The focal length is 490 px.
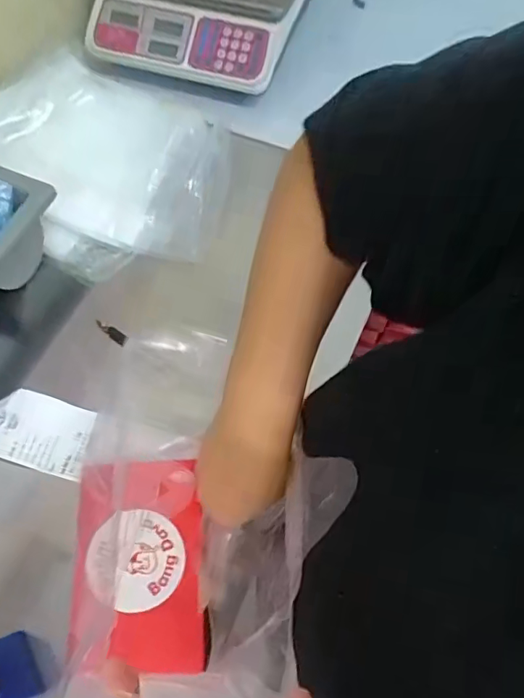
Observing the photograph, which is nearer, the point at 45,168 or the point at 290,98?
the point at 45,168

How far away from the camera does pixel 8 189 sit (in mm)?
541

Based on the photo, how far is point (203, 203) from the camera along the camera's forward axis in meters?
0.608

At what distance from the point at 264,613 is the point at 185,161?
1.672 feet

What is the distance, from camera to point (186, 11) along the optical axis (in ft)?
2.742

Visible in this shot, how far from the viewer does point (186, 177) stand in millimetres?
606

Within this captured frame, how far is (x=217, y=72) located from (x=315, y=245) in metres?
0.632

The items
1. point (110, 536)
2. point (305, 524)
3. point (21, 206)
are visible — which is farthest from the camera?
point (21, 206)

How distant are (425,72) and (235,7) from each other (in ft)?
2.208

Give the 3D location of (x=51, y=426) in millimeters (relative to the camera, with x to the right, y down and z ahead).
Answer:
(-228, 86, 497)

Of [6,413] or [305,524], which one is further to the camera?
[6,413]

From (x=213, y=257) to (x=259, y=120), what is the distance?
748 mm

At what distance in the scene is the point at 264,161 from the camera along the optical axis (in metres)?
0.766

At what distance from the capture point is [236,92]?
0.854 meters

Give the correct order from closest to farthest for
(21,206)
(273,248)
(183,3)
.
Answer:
(273,248)
(21,206)
(183,3)

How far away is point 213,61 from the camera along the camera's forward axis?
82.1 cm

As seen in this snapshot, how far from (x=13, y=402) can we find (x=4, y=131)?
1.296 feet

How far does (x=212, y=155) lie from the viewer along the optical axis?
661 millimetres

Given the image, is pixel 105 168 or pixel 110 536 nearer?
pixel 110 536

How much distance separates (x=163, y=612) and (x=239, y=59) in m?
0.806

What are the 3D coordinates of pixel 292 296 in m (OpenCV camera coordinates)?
(0.018, -0.031, 0.328)

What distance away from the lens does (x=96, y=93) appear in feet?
2.321

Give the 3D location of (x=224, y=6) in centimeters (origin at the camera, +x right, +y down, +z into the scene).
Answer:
(-6.4, -52.1, 82.4)
